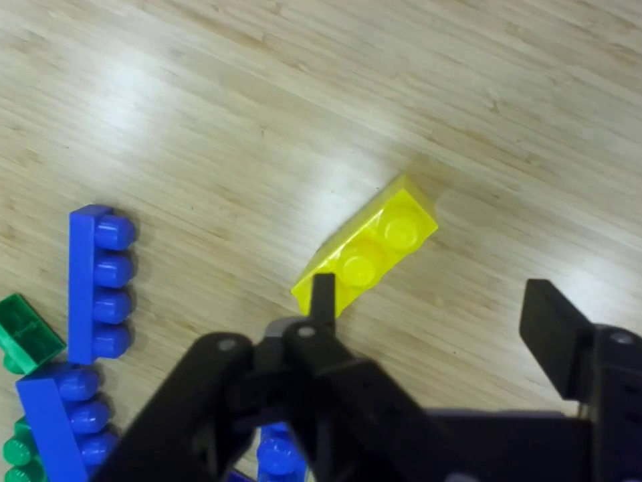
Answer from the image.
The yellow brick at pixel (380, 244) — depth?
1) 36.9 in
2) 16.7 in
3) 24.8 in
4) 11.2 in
4
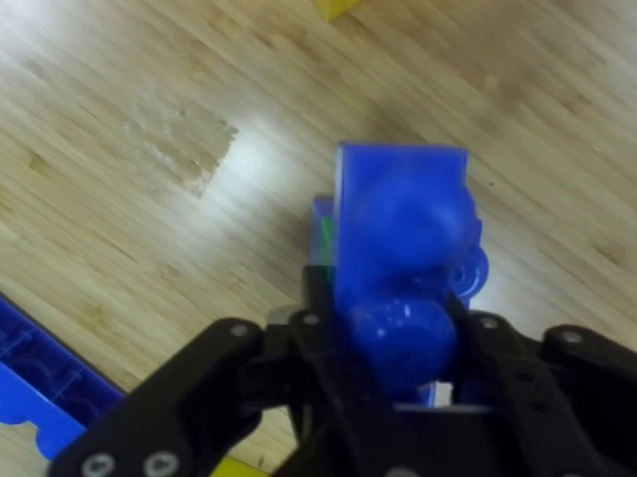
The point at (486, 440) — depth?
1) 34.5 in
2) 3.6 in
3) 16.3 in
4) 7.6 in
2
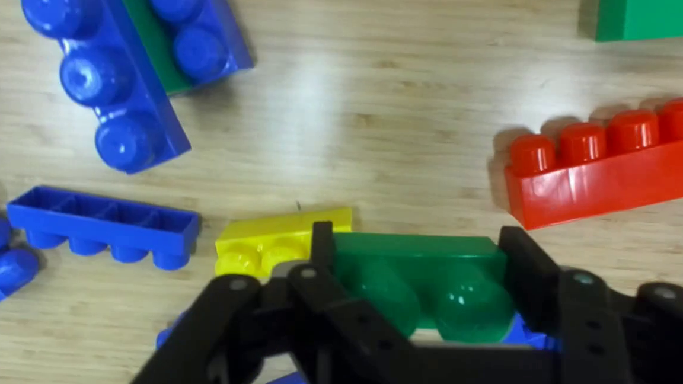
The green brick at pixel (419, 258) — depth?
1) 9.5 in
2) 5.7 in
2
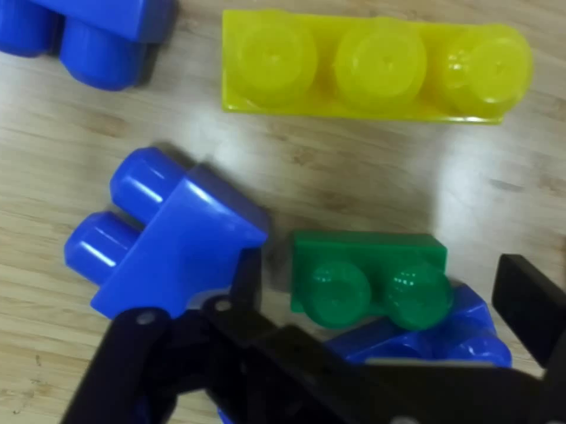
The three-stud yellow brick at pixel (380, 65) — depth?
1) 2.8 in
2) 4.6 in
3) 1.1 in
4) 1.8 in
2
